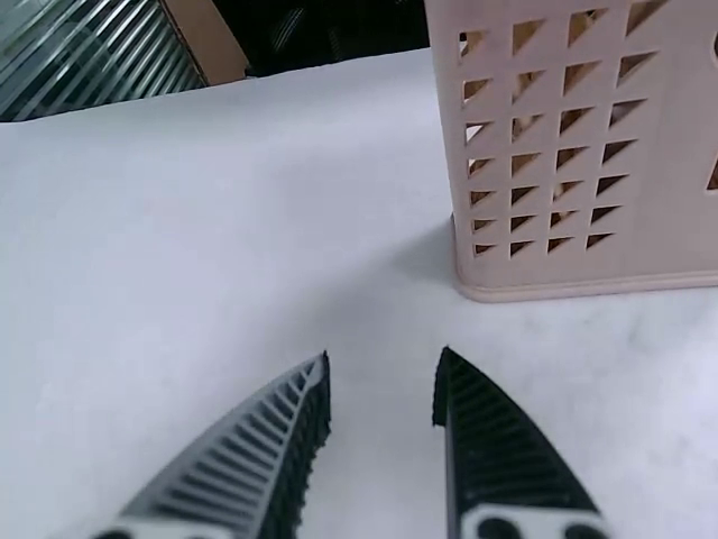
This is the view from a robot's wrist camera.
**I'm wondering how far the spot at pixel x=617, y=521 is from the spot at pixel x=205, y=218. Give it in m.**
It's about 0.270 m.

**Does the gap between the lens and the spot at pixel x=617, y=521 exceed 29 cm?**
No

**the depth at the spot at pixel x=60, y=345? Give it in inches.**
Somewhere near 11.2 in.

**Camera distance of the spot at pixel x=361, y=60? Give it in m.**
Around 0.413 m.

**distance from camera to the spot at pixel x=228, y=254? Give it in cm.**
Close to 30.0 cm.

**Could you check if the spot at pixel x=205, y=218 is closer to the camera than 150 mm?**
No

